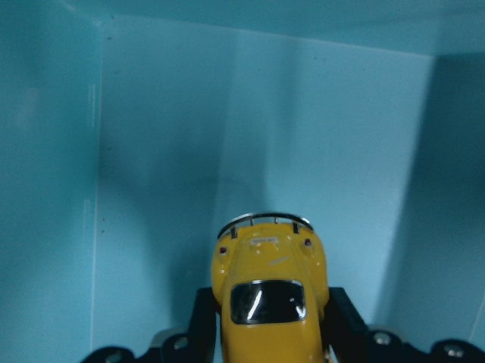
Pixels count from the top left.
If I wanted my jaws lined up with the yellow beetle car, how far would I slide sideways?

left 0.003 m

How far forward along the approach axis does the light blue bin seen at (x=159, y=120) sit relative to the gripper's fingertips?
A) 0.048 m B) 0.026 m

B) 0.026 m

Should the TCP slide left or right to align with the light blue bin?
A) right B) left

B) left

What's the vertical misalignment between the gripper heading and the yellow beetle car, seen in the wrist cam?
A) down 0.026 m B) up 0.026 m

B) up 0.026 m

